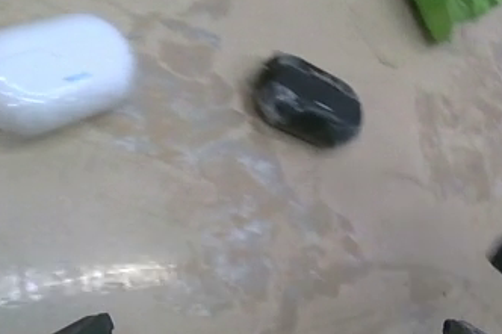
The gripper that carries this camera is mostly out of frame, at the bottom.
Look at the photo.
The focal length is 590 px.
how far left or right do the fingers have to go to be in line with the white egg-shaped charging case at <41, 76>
left: 87 millimetres
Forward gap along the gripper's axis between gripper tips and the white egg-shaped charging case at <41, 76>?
105 millimetres
